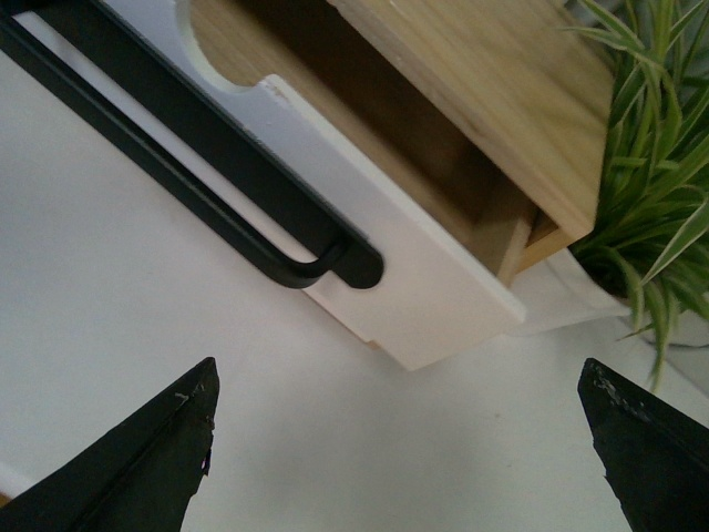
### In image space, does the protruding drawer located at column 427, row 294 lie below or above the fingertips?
above

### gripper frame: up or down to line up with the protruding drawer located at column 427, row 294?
down

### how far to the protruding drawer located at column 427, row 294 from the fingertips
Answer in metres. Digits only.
0.096

